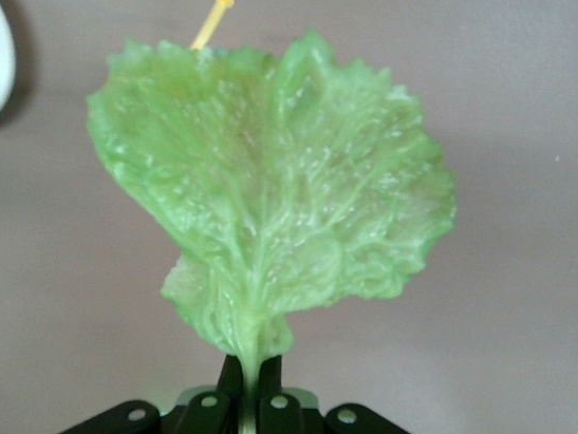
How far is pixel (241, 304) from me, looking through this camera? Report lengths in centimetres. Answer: 12.9 cm
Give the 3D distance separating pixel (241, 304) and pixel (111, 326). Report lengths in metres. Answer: 0.529 m
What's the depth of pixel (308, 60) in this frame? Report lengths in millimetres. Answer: 110 mm
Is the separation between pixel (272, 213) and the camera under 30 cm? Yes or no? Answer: Yes
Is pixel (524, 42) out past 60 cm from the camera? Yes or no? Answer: No
